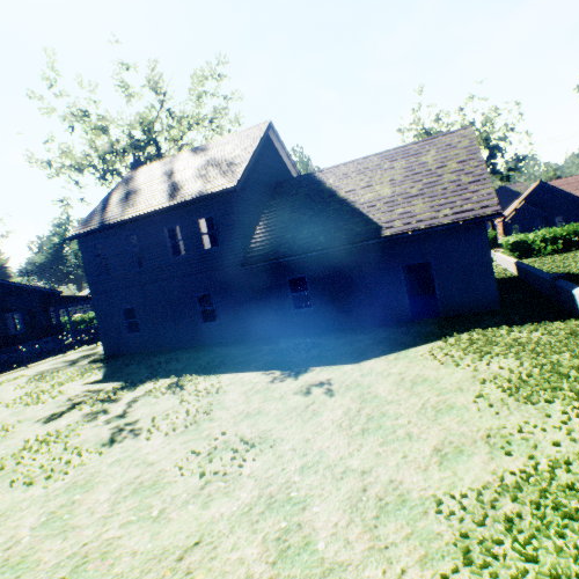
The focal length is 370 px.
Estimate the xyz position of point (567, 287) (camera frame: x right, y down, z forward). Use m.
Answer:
(8.37, -0.06, 10.76)

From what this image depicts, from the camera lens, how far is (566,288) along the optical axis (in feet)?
35.3

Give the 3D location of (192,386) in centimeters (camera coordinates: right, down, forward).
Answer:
(-294, 295, 1158)

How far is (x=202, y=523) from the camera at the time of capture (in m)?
4.92

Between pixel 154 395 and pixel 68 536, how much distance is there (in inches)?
239

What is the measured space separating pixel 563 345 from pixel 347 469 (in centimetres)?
632

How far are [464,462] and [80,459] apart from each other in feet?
24.0

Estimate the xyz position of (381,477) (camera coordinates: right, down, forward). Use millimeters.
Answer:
(1256, 2546, 5036)

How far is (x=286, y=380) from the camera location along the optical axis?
10183mm

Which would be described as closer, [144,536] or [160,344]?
[144,536]

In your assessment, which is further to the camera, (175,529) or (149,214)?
(149,214)

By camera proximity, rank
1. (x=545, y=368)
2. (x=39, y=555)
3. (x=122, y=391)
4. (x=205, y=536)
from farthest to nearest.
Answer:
(x=122, y=391) > (x=545, y=368) > (x=39, y=555) > (x=205, y=536)

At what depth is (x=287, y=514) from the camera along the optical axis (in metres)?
4.72

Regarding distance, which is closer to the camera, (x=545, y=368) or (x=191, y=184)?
(x=545, y=368)

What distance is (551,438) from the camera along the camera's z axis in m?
5.05

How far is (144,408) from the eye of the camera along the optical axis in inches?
409

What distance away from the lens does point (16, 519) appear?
606 cm

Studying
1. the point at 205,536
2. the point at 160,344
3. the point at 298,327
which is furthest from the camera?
the point at 160,344

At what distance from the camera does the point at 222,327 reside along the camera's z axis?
1804 centimetres

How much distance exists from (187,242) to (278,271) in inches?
199

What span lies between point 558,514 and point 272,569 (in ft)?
9.76

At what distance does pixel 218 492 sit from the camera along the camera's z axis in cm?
555

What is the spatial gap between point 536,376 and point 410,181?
11000mm
